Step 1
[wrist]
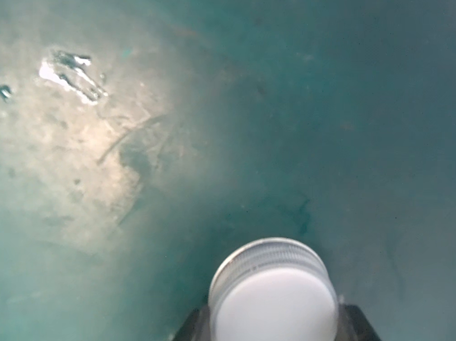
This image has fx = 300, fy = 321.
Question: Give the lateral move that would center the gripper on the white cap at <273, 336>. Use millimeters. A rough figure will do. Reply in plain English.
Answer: 2 millimeters to the right or so.

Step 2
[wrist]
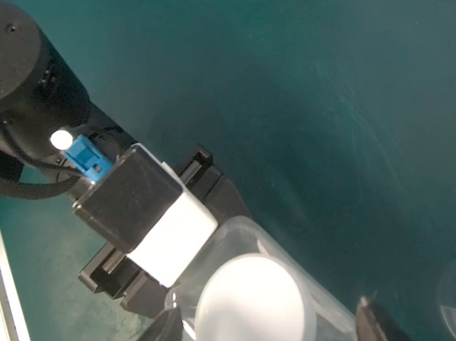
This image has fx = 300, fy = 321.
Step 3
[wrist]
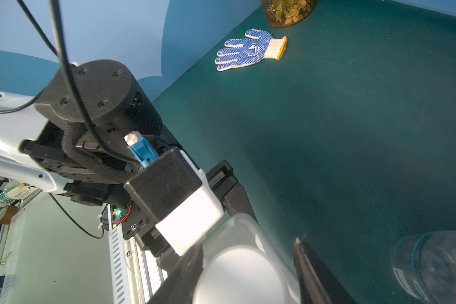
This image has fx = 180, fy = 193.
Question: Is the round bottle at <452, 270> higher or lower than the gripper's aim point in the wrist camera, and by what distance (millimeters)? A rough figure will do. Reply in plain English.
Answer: 49 millimeters down in the wrist view.

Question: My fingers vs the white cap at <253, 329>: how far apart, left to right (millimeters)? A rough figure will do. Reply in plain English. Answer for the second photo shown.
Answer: Should be 4 millimeters to the left.

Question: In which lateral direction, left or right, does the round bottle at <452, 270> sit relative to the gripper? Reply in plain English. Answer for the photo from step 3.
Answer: Pretty sure it's right.

